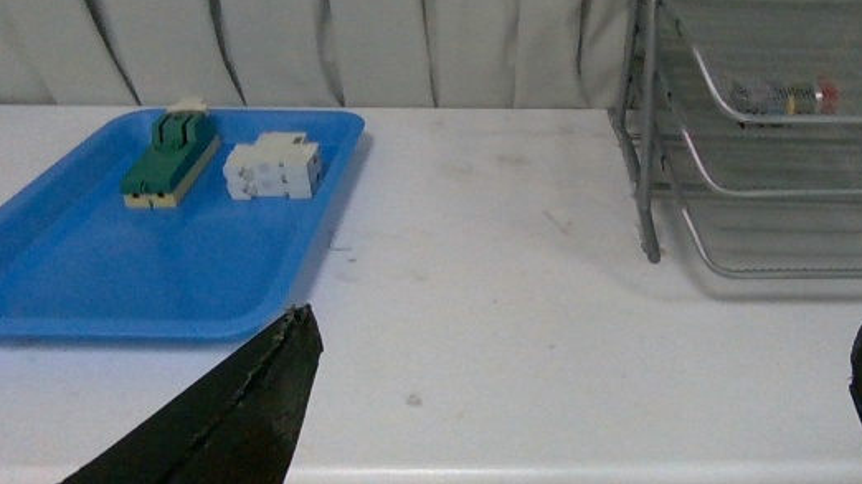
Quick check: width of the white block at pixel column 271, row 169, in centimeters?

8.3 cm

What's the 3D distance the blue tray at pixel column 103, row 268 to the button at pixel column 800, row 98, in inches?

22.3 in

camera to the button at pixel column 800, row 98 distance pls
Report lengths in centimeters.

50.7 cm

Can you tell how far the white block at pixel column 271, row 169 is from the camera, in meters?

0.591 m

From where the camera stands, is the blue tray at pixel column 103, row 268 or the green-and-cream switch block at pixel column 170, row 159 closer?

The blue tray

